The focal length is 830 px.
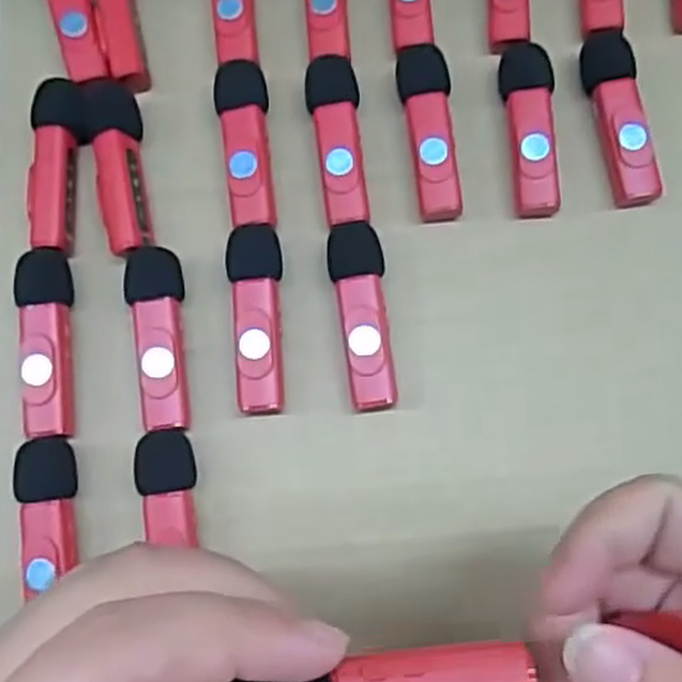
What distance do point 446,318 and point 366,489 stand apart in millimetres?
68

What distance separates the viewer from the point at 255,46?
0.314 metres

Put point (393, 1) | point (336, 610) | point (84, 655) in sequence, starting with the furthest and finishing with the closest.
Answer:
point (393, 1)
point (336, 610)
point (84, 655)

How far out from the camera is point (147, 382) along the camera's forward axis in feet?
0.915

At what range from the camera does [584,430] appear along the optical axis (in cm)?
28.8

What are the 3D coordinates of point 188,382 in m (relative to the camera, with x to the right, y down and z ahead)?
(-0.054, 0.015, 0.293)

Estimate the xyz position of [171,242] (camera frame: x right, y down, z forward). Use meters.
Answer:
(-0.062, -0.036, 0.306)

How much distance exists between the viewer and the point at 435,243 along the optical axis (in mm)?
307

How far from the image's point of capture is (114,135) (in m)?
0.296

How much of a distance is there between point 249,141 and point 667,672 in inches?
8.35

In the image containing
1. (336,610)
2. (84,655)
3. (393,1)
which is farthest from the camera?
(393,1)

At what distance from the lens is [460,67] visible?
1.065 feet

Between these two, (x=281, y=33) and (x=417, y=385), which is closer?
(x=417, y=385)

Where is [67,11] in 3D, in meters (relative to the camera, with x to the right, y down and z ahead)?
(-0.103, -0.124, 0.311)

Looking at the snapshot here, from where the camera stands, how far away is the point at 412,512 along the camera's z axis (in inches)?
11.03

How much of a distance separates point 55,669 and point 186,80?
0.792 feet

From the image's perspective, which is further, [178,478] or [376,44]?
[376,44]

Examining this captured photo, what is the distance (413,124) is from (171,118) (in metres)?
0.094

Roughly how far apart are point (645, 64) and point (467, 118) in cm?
7.5

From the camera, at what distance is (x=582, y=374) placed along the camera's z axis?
296 mm

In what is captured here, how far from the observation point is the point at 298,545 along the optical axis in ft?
0.922

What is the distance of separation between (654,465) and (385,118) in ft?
0.523

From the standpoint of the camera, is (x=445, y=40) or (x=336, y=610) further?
(x=445, y=40)
